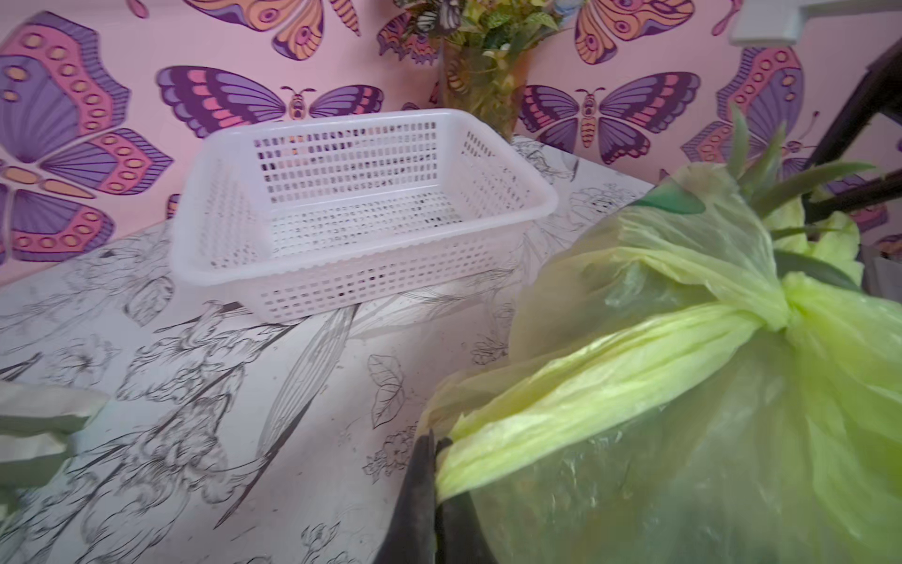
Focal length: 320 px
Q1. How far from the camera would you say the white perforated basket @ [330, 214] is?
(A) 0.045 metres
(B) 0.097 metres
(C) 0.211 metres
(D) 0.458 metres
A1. D

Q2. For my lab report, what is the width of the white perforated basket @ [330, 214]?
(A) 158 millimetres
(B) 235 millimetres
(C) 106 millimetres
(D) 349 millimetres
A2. D

